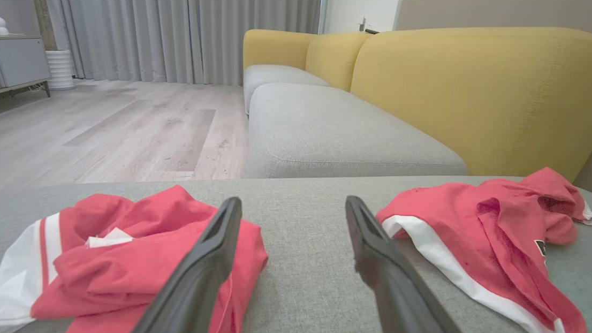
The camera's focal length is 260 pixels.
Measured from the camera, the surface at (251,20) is 3217 millimeters away.
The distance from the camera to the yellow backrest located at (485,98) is 724 millimeters.
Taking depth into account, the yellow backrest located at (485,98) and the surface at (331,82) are 1265 millimeters apart.
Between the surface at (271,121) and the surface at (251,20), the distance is 2943 millimeters.
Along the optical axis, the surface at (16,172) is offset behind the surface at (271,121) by 249 millimeters.
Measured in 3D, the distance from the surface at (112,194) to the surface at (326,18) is 3244 millimeters.
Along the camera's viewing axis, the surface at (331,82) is 1893 millimeters out.
